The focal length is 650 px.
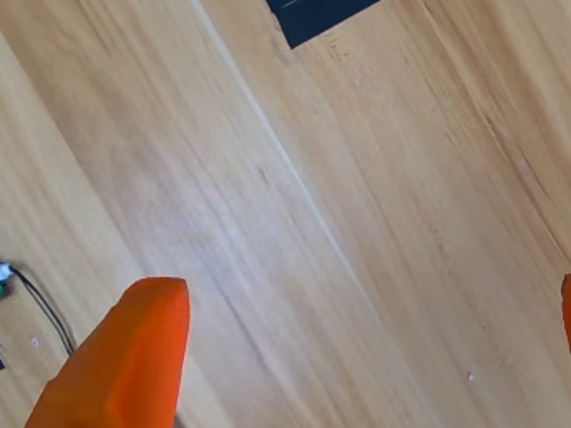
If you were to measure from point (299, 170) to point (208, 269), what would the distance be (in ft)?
0.221

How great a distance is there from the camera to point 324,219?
1.067 feet

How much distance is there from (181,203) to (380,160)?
10.1 centimetres

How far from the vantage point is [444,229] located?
1.051ft

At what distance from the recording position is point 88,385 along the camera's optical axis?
0.339 feet

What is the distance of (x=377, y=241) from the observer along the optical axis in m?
0.323

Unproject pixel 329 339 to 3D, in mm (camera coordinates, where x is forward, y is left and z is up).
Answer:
(324, -22, -63)

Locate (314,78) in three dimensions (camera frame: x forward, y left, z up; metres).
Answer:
(0.326, -0.015, 0.066)

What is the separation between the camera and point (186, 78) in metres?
0.331

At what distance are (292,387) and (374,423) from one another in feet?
0.149

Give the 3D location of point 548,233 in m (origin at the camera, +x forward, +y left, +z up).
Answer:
(0.316, -0.132, -0.009)

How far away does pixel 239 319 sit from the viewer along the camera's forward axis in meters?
0.328

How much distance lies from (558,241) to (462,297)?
0.056 metres

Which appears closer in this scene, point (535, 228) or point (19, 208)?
point (535, 228)

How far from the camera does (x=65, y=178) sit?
0.335m

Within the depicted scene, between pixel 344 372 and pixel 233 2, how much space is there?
19.1 cm

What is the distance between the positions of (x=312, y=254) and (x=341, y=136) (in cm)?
6.0

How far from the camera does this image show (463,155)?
1.050 feet

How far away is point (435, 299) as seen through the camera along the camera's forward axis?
32.0 cm
